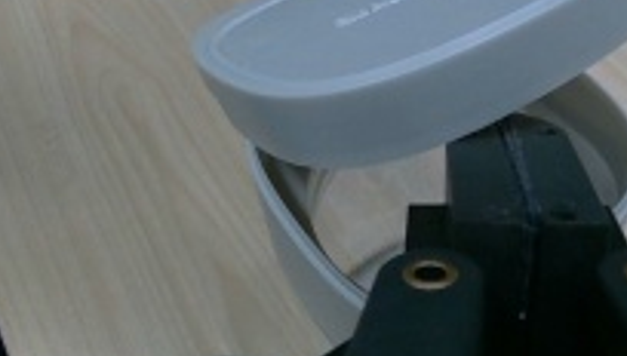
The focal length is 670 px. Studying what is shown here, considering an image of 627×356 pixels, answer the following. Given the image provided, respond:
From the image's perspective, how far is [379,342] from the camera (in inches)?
2.53

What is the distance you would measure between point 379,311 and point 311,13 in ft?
0.283

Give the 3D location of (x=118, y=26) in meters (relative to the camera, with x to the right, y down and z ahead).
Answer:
(-0.087, -0.070, 0.323)

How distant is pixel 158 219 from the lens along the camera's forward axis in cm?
25.7

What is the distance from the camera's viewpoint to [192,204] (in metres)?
0.259

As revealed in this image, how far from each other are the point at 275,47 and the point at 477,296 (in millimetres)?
72

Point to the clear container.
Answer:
[591,133]

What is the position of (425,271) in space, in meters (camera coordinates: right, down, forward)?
(0.013, 0.011, 0.075)

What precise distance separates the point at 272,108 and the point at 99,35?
9.62 inches

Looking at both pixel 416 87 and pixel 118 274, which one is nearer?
pixel 416 87

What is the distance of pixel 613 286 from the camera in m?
0.068

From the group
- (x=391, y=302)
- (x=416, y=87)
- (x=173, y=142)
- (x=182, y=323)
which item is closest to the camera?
(x=391, y=302)

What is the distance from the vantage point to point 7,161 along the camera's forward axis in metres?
0.283

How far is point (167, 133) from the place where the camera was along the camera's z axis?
281mm

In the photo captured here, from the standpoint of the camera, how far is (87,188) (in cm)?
27.0

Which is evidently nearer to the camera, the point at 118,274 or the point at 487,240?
the point at 487,240

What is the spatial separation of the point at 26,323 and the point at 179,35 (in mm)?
138

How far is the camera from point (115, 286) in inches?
9.61
